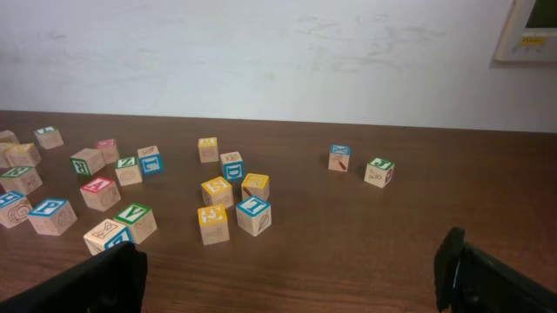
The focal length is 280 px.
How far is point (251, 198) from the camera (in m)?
0.345
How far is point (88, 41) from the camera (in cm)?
58.8
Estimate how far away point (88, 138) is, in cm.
55.9
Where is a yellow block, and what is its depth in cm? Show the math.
Pixel: (211, 214)
Opposite edges: (199, 217), (224, 212)
Span in pixels = √((224 − 199)² + (217 − 212)²) = 25 px
Actual span ≈ 2.9 cm
Depth = focal length × actual span / span in pixels = 280 × 2.9 / 25 = 32.5 cm
